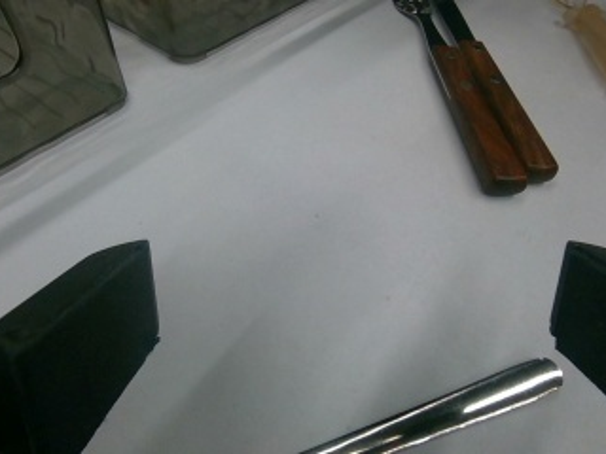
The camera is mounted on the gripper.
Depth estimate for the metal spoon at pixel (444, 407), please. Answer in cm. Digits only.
11
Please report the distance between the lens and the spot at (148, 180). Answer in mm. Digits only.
154
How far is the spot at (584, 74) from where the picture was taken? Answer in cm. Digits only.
22
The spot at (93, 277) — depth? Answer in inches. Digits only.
3
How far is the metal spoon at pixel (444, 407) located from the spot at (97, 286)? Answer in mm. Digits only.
93
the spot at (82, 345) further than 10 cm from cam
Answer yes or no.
No.
